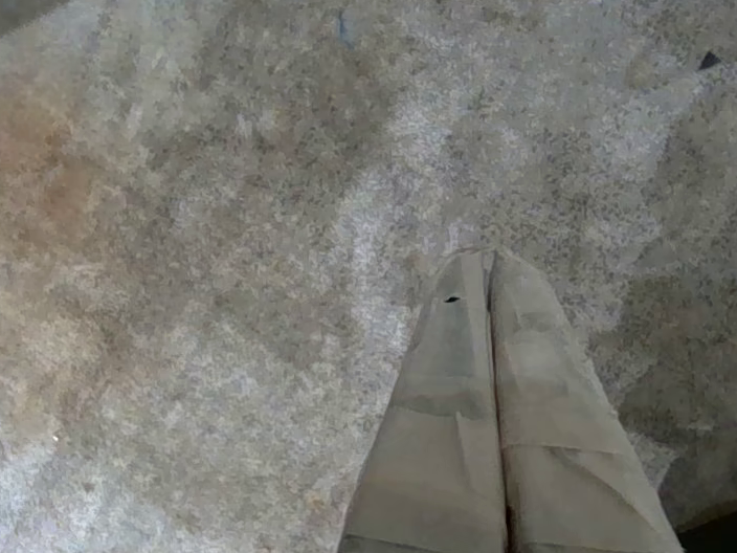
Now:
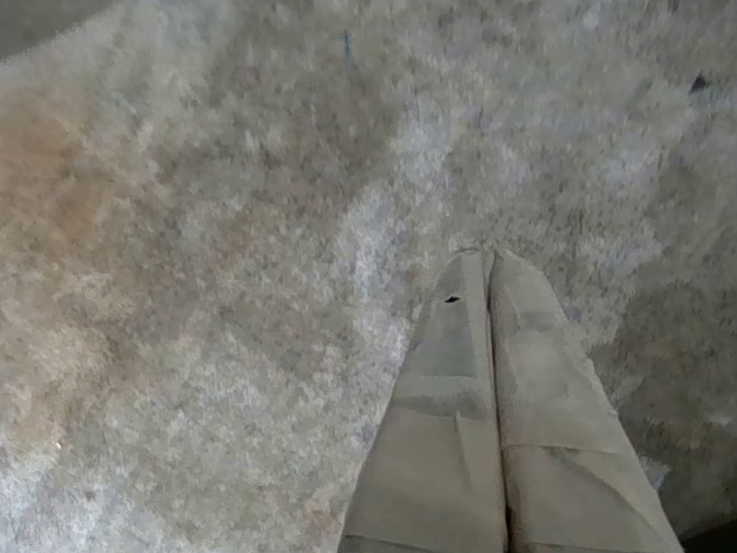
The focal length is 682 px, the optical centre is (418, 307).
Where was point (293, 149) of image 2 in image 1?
[287, 133]
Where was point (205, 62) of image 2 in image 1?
[195, 43]
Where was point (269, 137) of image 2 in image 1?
[262, 121]
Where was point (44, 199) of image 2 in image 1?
[32, 187]
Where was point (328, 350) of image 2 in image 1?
[326, 339]
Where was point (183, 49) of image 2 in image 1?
[171, 30]
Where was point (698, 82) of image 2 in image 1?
[708, 58]
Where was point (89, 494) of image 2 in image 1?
[88, 486]
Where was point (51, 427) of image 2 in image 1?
[48, 420]
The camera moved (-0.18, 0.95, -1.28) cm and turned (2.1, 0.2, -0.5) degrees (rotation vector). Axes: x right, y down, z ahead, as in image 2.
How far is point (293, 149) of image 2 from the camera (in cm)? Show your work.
Match in image 1: (287, 133)
Lens distortion: small
With the camera's turn undone = (287, 133) rotated by (-2.1, -0.2, 0.5) degrees = (287, 158)
Disparity in y = 158 - 149 = 9 px, too small to triangulate
Depth ~ 49.8 cm
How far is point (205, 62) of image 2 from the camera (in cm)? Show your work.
Match in image 1: (195, 43)
Lens distortion: small
With the camera's turn undone = (195, 43) rotated by (-2.1, -0.2, 0.5) degrees = (198, 69)
Disparity in x = 198 - 205 = -7 px, too small to triangulate
Depth ~ 48.9 cm
